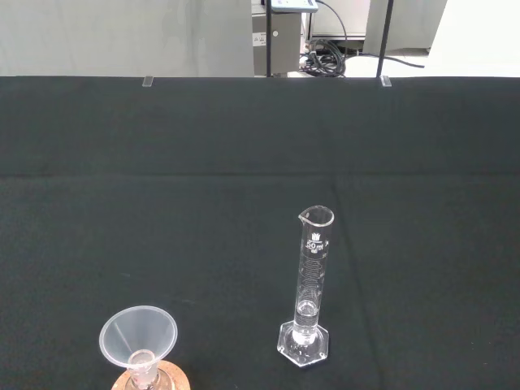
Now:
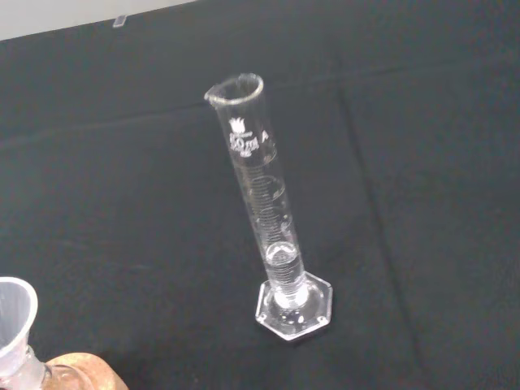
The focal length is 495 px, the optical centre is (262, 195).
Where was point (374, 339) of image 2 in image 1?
[356, 371]
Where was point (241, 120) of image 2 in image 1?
[319, 235]
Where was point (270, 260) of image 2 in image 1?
[299, 310]
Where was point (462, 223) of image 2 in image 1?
[414, 299]
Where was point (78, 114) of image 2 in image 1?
[121, 163]
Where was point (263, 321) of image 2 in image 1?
[282, 351]
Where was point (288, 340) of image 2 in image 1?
[299, 366]
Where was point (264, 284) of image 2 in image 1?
[283, 325]
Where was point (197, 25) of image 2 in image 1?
[216, 100]
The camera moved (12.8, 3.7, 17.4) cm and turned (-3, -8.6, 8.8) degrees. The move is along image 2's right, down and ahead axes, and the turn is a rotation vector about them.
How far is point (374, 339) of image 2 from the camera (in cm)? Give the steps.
In image 1: (356, 371)
Lens distortion: small
Without the rotation = (356, 371) rotated by (3, 8.6, -8.8) degrees = (458, 327)
Shift in x = 458 - 374 = 84 px
Pixels from centre = 458 - 262 = 196 px
Depth = (focal length · move right - pixels from centre · move ahead) / shift = (495 · 12.8 - 196 · 17.4) / 84 = (6336 - 3410.4) / 84 = 2925.6 / 84 = 34.8 cm
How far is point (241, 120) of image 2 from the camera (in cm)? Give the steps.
In image 1: (319, 235)
Lens distortion: small
Without the rotation = (319, 235) rotated by (3, 8.6, -8.8) degrees = (399, 195)
Shift in x = 399 - 241 = 158 px
Pixels from centre = 399 - 262 = 137 px
Depth = (focal length · move right - pixels from centre · move ahead) / shift = (495 · 12.8 - 137 · 17.4) / 158 = (6336 - 2383.8) / 158 = 3952.2 / 158 = 25.0 cm
